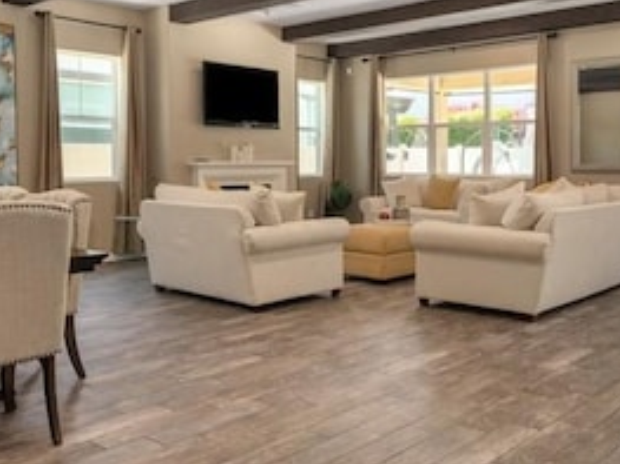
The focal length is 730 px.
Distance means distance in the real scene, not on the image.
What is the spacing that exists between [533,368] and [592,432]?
35.8 inches

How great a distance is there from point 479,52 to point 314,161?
9.30ft

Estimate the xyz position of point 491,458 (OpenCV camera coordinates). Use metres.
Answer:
(0.68, 0.84, 2.75)

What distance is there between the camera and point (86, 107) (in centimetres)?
786

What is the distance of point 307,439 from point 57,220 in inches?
51.0

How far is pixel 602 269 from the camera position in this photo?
19.1 feet

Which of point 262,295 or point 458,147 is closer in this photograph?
point 262,295

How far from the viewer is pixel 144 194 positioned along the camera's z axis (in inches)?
323

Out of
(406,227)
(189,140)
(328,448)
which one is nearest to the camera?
(328,448)

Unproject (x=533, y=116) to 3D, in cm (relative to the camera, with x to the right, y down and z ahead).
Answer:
(279, -144, 884)

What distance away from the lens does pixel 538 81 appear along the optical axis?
848 centimetres

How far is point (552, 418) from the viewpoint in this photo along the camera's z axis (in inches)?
124

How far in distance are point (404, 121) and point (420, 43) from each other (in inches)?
52.7

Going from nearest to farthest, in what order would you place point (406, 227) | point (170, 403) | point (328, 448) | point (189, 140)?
1. point (328, 448)
2. point (170, 403)
3. point (406, 227)
4. point (189, 140)

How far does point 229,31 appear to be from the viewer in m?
8.61

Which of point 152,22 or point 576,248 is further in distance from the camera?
point 152,22

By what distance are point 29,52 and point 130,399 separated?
494 cm

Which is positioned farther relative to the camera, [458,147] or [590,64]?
[458,147]

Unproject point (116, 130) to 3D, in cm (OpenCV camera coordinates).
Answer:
(-215, -115, 810)

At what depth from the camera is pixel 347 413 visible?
10.6 ft

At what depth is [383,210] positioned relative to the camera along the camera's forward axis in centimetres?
844

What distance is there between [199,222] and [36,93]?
2.92m

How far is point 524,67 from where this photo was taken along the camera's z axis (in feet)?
29.4
